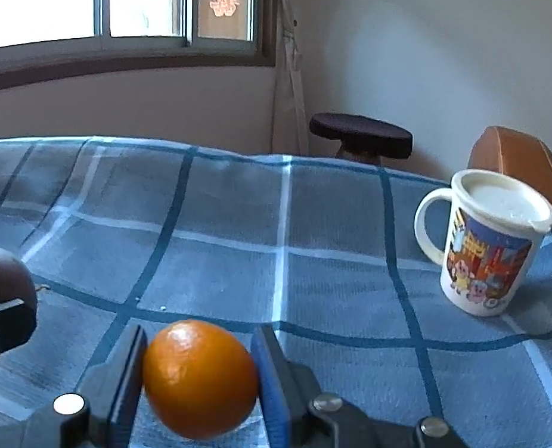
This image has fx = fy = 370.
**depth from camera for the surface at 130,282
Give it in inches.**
10.1 inches

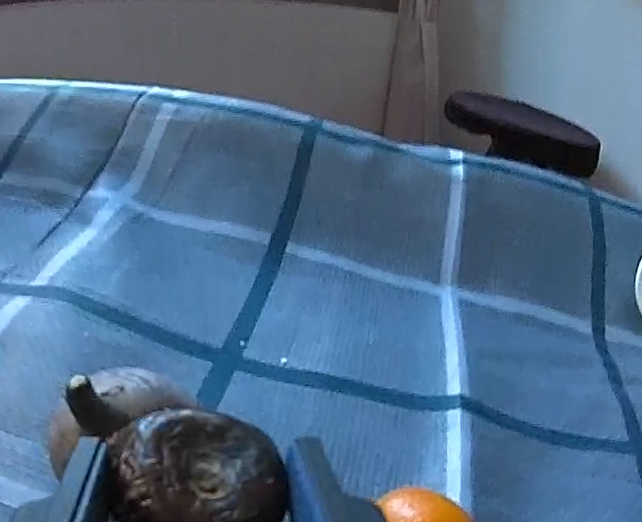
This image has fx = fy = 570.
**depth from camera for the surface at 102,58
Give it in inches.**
51.8 inches

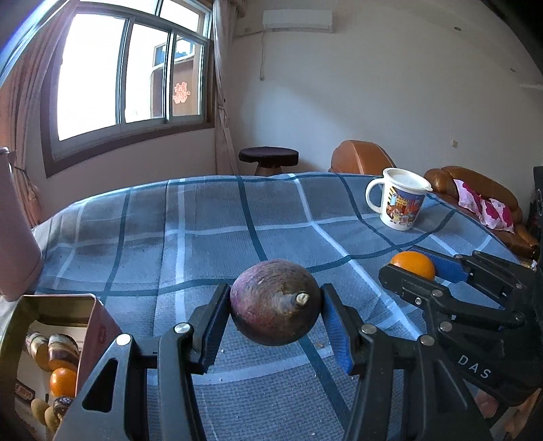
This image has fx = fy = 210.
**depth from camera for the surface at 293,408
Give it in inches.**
4.3 inches

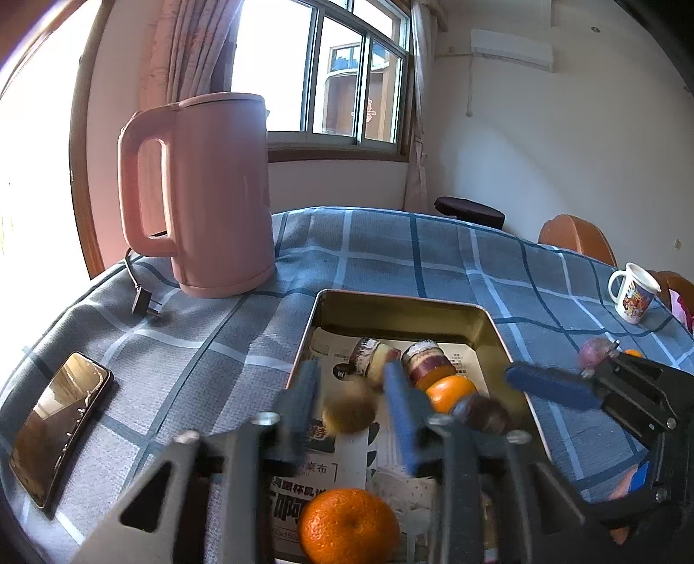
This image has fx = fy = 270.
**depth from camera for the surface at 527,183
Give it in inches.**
74.0 inches

